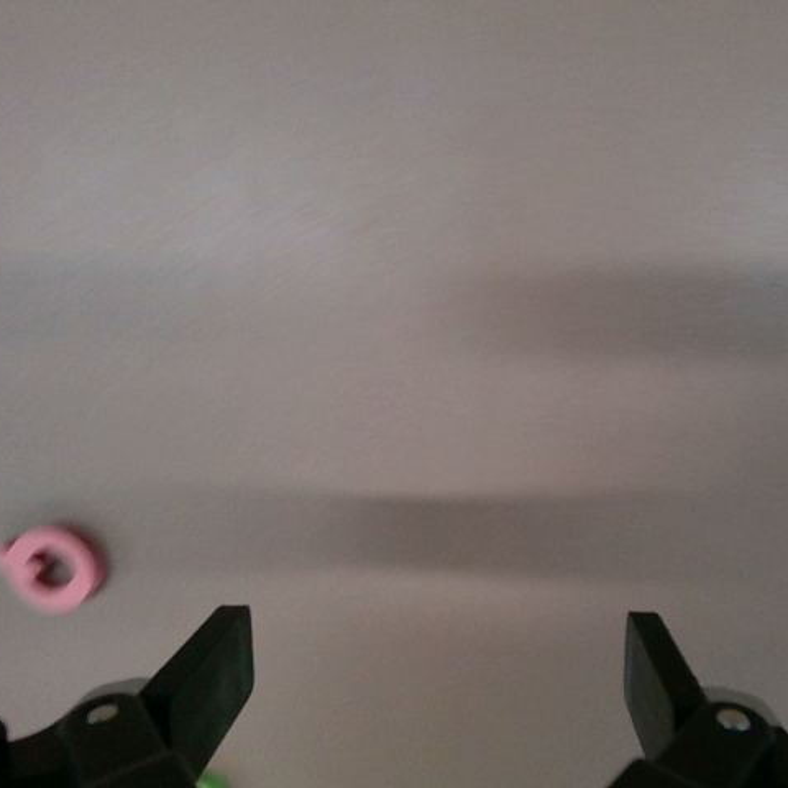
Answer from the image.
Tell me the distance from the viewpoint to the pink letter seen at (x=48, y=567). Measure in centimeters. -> about 24.7cm
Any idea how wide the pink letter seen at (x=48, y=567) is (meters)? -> about 0.033m
